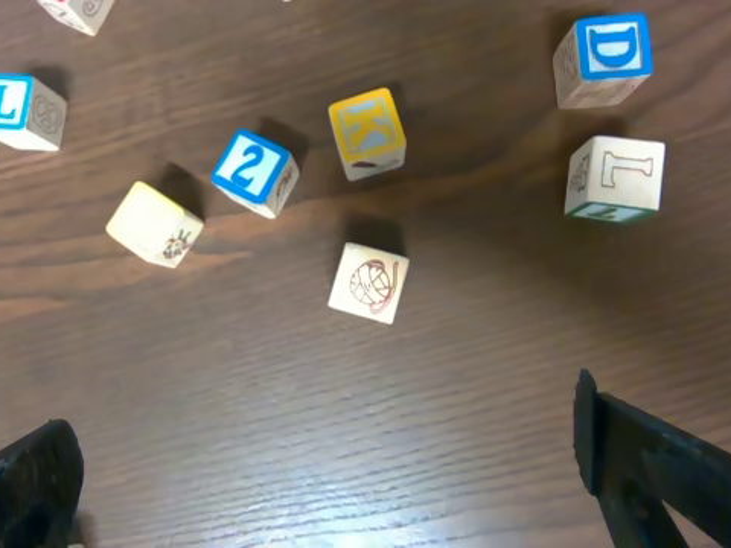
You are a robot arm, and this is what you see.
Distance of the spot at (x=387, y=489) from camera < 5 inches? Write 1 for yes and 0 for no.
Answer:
0
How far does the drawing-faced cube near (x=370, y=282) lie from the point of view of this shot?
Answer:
Depth: 8.8 inches.
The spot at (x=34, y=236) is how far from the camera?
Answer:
I'd estimate 10.2 inches.
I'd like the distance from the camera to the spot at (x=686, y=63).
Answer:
It's 10.4 inches away.
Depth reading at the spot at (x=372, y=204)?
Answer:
Around 10.2 inches.
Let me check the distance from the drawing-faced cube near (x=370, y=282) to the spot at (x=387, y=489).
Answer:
Straight line: 4.1 inches.
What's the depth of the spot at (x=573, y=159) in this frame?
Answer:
9.9 inches.
